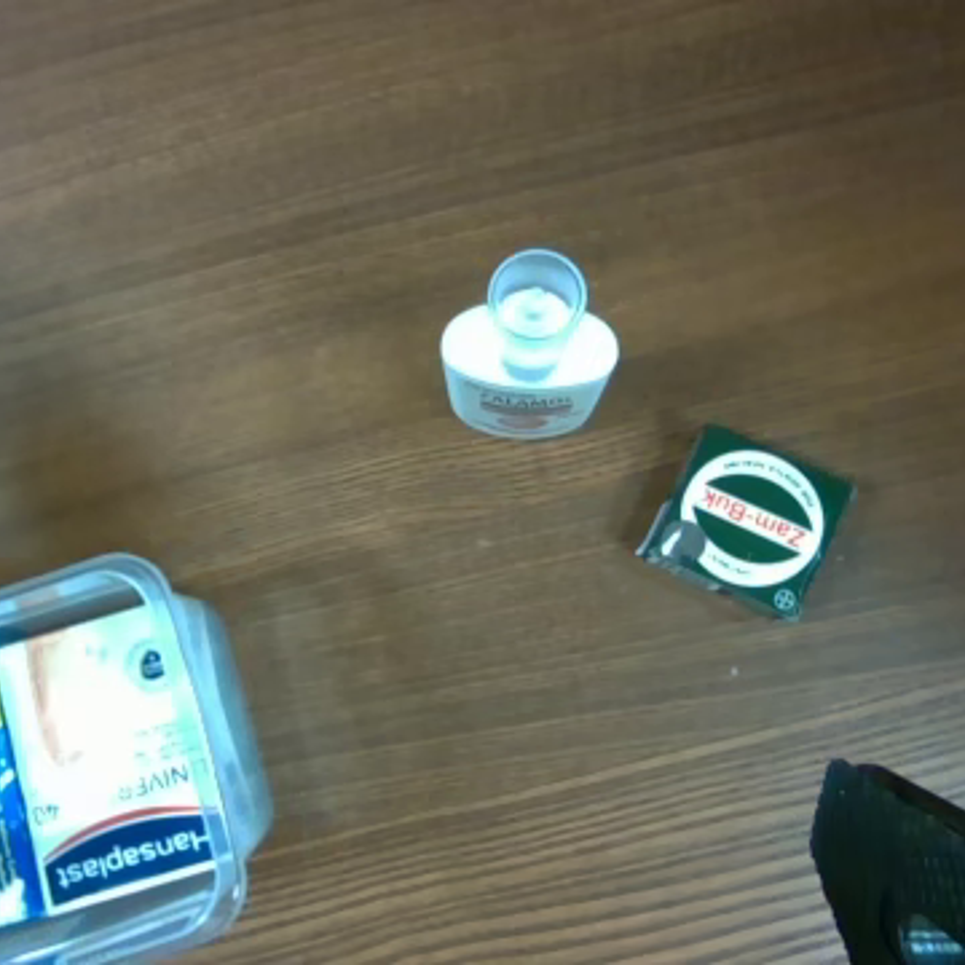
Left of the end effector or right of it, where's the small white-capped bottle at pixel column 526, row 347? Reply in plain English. To bring the tool in line with the small white-capped bottle at pixel column 526, row 347, nudge it right.
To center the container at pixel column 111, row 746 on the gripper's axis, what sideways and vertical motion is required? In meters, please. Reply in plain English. In gripper coordinates, pointing the fingers straight at the container at pixel column 111, row 746 calls for a shift of 0.125 m to the left and 0.169 m down.
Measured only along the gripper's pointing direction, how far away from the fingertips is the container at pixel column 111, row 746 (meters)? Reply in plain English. The gripper's remaining advance to be level with the container at pixel column 111, row 746 is 0.197 m.
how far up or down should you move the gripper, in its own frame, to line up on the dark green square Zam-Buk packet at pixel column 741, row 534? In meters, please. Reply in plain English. The up/down move of the end effector in its own frame that lines it up with the dark green square Zam-Buk packet at pixel column 741, row 534 is 0.098 m down.
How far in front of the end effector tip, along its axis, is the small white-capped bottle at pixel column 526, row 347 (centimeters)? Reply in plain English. To be level with the small white-capped bottle at pixel column 526, row 347, the gripper must still advance 20.6 cm.
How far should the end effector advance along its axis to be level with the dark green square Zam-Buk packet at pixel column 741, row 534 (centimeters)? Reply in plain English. The forward distance from the fingertips along the gripper's axis to the dark green square Zam-Buk packet at pixel column 741, row 534 is 24.4 cm.
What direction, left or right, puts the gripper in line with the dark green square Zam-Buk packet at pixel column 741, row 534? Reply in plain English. To grasp the dark green square Zam-Buk packet at pixel column 741, row 534, the jaws have to slide right.
